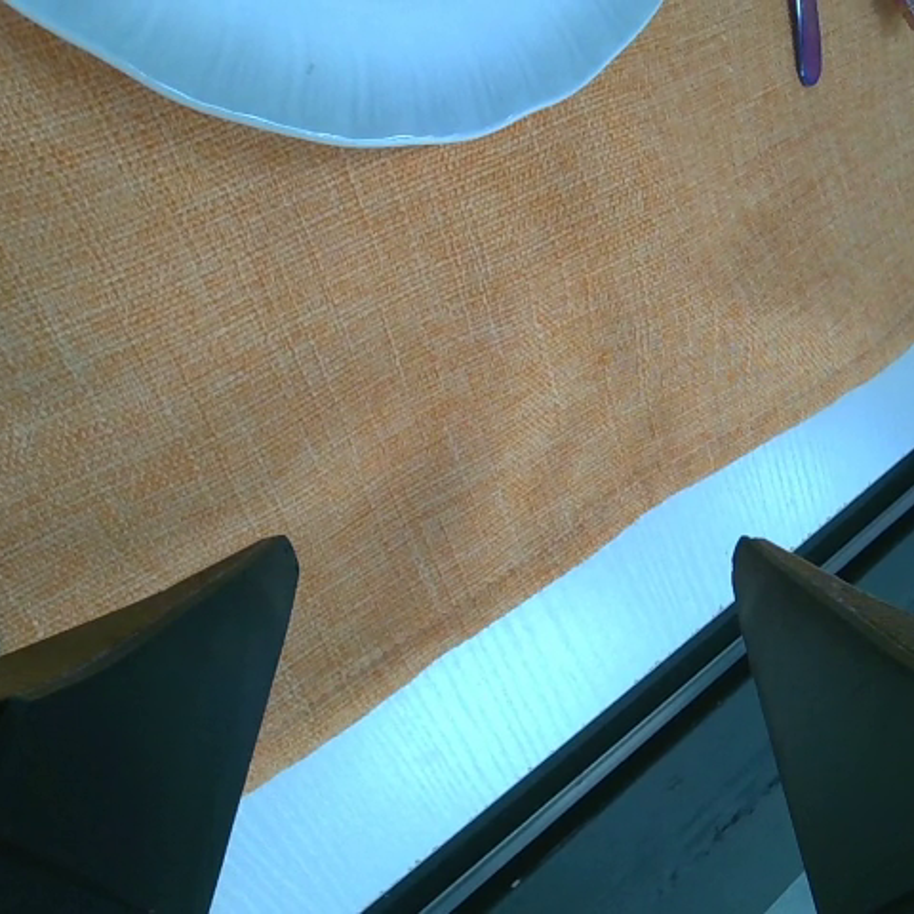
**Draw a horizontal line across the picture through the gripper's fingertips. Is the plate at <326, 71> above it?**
Yes.

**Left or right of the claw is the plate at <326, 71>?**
Left.

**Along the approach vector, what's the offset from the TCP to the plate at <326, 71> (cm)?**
8.0 centimetres.

